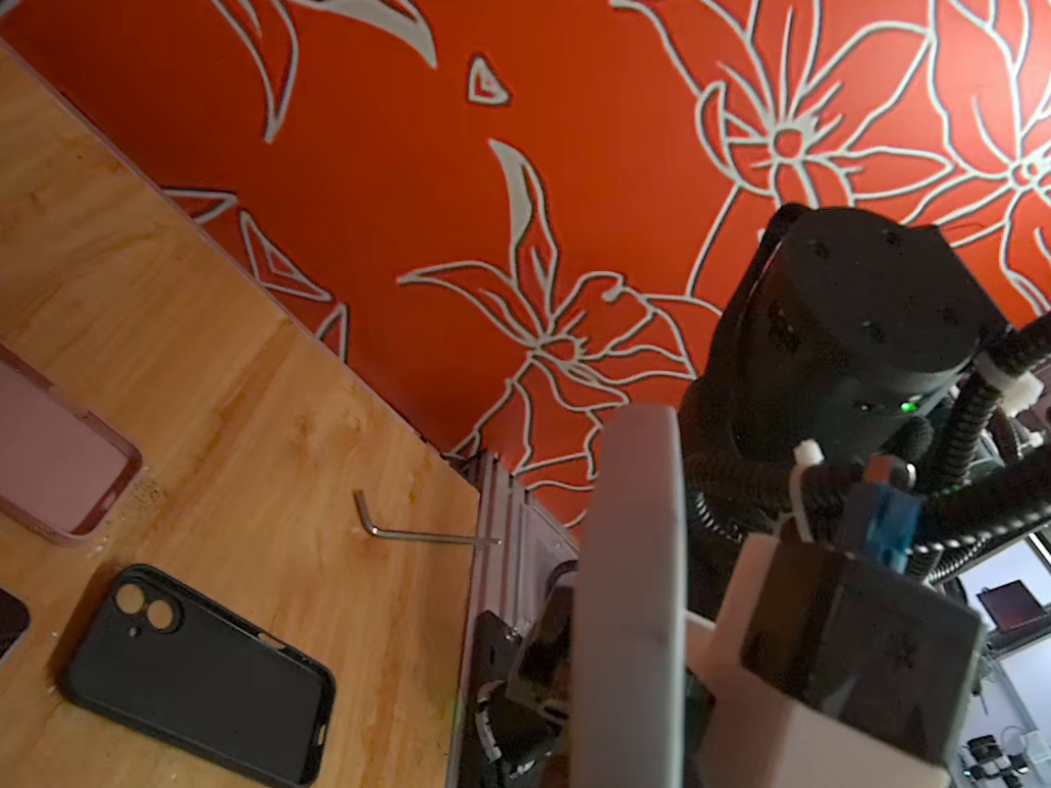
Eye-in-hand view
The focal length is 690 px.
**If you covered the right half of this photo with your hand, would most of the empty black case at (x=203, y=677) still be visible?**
yes

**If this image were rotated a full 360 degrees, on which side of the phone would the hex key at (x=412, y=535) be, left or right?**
left

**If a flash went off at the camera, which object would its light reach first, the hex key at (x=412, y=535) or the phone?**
the phone

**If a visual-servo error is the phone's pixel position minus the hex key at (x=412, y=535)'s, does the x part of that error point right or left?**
right

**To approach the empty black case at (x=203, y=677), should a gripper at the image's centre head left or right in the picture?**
left

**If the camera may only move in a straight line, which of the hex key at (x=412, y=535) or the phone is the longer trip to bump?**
the hex key

